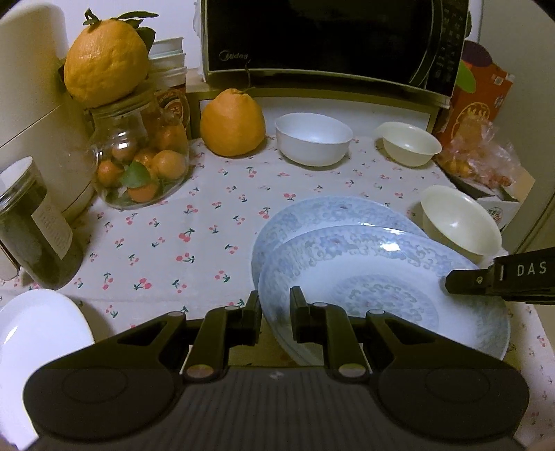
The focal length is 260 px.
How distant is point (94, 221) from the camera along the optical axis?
0.25 m

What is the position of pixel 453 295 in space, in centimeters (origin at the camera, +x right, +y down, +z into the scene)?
(13.6, 4.5, 15.9)

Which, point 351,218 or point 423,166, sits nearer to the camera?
point 351,218

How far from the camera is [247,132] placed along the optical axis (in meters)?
0.32

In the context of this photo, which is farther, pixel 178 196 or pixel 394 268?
pixel 178 196

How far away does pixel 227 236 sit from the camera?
246mm

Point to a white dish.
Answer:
(38, 330)

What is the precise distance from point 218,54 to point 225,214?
8.88 inches

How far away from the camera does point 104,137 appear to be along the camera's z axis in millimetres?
227

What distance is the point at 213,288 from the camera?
0.21 m

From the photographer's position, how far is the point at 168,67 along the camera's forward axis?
10.60 inches

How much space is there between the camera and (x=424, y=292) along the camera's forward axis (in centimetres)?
16.8

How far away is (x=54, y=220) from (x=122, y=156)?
11.3cm

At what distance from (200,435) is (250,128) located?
0.34 meters

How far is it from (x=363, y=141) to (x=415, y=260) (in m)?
0.31

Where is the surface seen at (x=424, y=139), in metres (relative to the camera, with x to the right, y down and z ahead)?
(0.262, -0.171, 0.377)

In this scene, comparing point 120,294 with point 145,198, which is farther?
point 145,198

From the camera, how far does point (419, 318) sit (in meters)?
0.16

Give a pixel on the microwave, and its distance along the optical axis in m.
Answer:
(326, 45), 0.287 m
